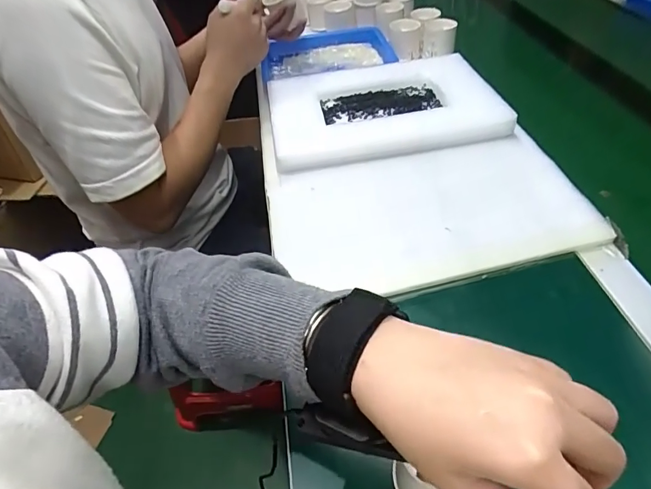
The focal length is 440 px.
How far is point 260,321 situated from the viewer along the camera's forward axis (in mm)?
254

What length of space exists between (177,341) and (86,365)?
52 millimetres

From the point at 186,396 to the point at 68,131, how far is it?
73.7 centimetres

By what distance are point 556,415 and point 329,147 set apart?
43.0cm

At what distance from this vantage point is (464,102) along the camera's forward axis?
1.902 ft

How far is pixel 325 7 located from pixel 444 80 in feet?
1.15

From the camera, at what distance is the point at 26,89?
45.9 cm

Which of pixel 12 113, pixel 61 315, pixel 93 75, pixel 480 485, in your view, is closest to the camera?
pixel 480 485

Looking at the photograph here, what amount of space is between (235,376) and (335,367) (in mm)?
100

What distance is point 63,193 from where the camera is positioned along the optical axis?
2.047 ft

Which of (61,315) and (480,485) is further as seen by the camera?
(61,315)

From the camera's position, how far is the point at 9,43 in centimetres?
43.4

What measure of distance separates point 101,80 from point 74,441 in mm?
392

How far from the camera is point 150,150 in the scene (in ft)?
1.77

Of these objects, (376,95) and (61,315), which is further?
(376,95)

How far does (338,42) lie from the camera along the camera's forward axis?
0.81 meters

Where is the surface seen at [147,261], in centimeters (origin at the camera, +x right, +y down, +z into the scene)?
(-12.6, 1.2, 31.3)

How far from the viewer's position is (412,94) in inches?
25.34

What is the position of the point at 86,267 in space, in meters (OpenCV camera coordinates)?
(-0.148, 0.014, 0.274)

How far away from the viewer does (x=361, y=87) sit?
65.2 cm

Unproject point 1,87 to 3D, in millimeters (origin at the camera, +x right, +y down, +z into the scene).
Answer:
(-357, -173, 488)

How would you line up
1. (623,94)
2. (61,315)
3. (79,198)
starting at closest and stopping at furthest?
(61,315)
(79,198)
(623,94)

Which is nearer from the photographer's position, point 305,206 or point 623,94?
point 305,206
